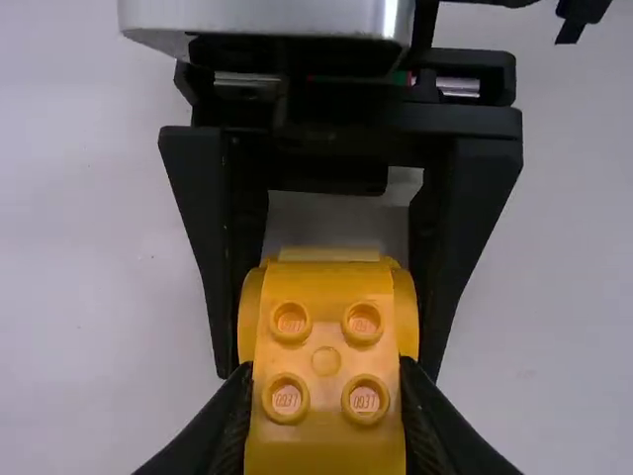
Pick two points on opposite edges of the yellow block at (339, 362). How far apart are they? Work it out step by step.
Real span ≈ 3.3 cm
Endpoints: (254, 362), (398, 362)
Apparent span = 398 − 254 = 144 px
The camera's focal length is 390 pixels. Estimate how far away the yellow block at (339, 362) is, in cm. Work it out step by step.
Distance from the camera = focal length × real span / apparent span = 390 × 3.3 / 144 = 8.9 cm
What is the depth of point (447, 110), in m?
0.099
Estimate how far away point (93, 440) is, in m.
0.126
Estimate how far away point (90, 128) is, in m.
0.198
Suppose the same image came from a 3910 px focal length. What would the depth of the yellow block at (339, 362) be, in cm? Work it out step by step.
Distance from the camera = focal length × real span / apparent span = 3910 × 3.3 / 144 = 89.6 cm
